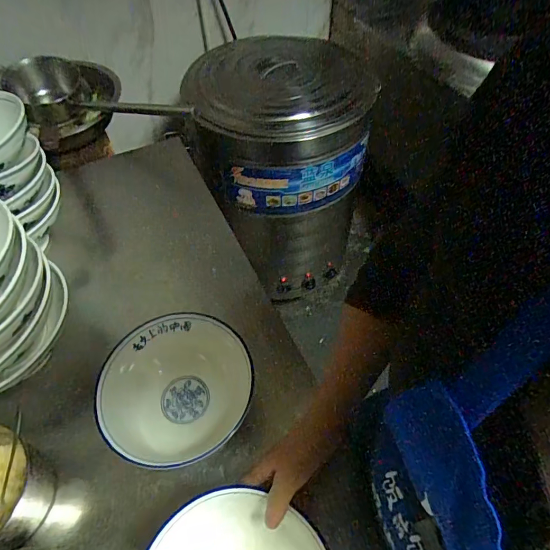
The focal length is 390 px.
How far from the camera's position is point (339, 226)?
128.6 centimetres

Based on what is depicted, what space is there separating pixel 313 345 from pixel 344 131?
79.9cm

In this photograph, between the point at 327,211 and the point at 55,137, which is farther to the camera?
the point at 327,211

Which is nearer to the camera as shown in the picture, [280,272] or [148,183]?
[148,183]

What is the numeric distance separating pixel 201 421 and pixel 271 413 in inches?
3.92

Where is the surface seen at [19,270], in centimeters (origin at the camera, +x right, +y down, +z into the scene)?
(-31.9, -0.6, 48.3)

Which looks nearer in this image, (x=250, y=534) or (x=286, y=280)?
(x=250, y=534)

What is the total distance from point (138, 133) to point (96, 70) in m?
0.38

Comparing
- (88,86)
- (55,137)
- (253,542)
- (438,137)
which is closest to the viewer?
(253,542)

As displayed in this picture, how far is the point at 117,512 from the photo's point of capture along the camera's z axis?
50.0cm

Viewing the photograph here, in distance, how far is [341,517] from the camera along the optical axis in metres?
0.49

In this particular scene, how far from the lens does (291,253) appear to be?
123.0 centimetres

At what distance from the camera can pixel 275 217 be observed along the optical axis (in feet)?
3.52

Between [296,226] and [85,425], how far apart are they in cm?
72.4

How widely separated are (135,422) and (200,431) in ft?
0.28

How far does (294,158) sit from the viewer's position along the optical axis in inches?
36.42

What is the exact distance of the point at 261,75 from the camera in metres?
0.93

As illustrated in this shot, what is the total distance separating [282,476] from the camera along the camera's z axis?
0.41 meters

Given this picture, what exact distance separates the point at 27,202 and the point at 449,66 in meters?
1.11

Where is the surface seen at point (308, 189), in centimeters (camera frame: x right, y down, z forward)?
(8.8, -22.5, 102.2)

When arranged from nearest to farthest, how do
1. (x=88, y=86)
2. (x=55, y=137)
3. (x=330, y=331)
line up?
(x=55, y=137) → (x=88, y=86) → (x=330, y=331)

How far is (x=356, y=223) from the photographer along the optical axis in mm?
1430

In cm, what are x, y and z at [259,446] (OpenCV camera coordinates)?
(-2.1, 23.6, 53.5)
